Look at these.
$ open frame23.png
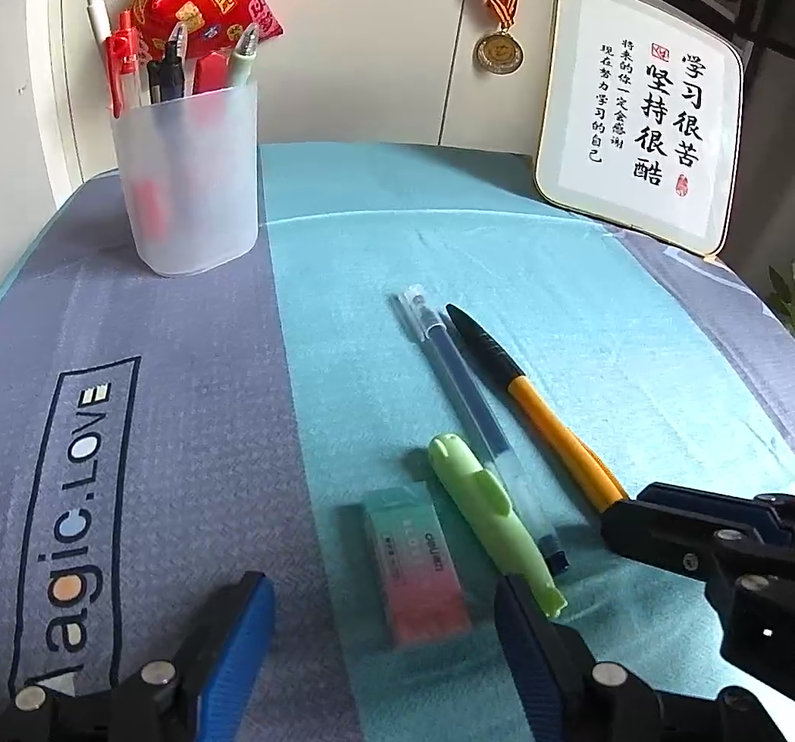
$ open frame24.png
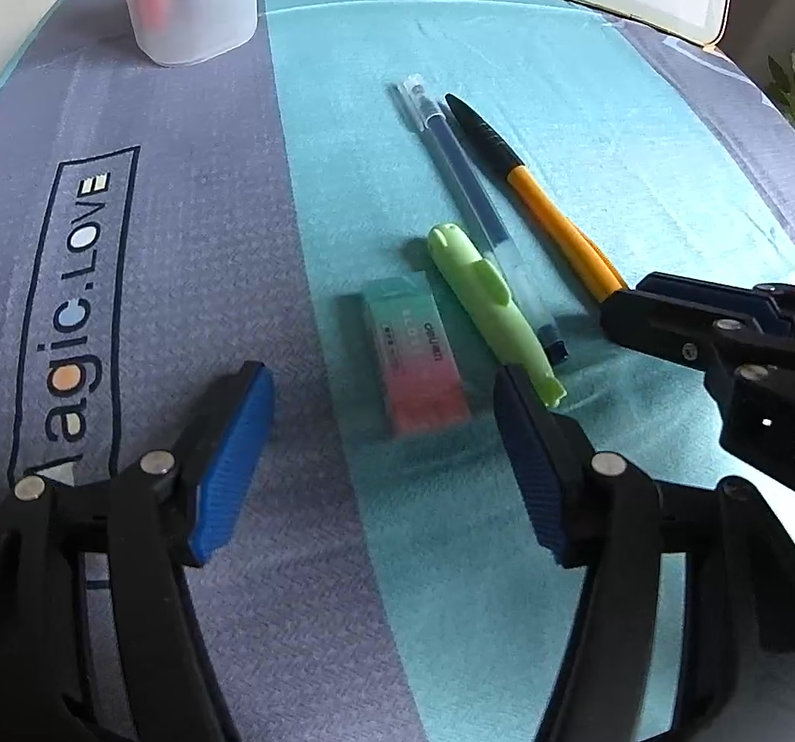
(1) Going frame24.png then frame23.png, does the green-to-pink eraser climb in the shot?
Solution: No
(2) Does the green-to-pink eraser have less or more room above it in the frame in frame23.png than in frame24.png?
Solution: More
